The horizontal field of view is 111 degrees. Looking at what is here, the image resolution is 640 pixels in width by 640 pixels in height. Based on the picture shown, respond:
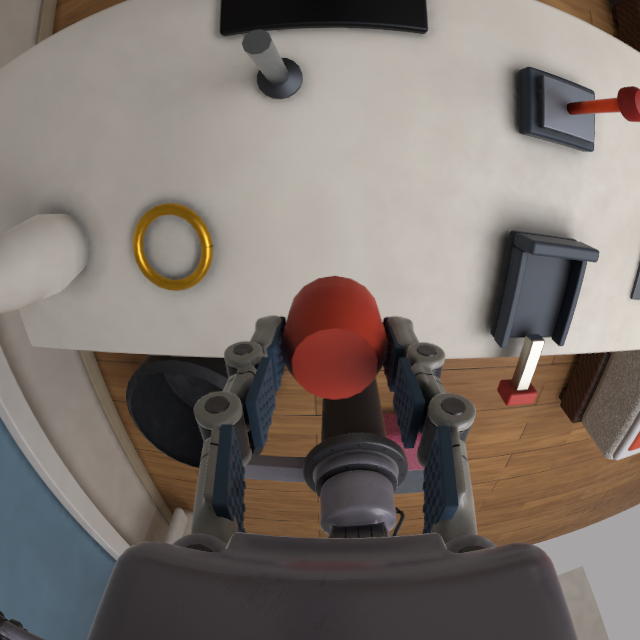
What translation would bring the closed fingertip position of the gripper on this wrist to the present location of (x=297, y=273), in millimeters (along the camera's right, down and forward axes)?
(-35, -75, 275)

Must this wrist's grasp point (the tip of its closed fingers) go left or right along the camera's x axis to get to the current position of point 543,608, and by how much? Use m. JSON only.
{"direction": "right", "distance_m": 0.027}

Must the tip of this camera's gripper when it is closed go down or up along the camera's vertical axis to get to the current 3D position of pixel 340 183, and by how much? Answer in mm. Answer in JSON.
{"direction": "up", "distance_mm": 175}

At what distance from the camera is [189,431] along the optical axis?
4.832ft

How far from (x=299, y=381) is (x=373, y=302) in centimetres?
5.0

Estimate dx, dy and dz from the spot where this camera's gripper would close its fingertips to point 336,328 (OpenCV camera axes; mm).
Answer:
(0, -13, -17)

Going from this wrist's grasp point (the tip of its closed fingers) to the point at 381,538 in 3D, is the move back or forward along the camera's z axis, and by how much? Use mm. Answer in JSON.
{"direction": "back", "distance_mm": 91}

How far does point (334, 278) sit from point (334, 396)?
54 mm

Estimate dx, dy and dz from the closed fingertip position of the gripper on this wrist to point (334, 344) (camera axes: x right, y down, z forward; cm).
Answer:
(-0.1, -0.7, -1.4)

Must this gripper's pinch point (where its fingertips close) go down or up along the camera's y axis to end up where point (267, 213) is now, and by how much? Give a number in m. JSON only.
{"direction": "up", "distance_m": 0.144}

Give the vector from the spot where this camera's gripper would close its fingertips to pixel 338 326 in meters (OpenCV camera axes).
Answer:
(0.001, -0.014, -0.017)

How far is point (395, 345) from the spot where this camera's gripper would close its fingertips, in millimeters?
27

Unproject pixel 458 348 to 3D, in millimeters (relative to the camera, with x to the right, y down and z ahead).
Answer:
(204, 42, 457)

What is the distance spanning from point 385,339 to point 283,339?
4.2 cm

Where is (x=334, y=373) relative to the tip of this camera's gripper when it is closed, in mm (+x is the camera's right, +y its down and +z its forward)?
(0, 5, -8)

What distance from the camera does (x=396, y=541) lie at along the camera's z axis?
47 millimetres

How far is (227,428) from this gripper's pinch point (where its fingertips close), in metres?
0.063

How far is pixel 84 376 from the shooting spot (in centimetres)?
144.6

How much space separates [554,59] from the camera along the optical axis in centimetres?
26.0

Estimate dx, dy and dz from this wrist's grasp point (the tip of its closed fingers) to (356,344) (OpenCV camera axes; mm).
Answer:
(8, -7, -15)
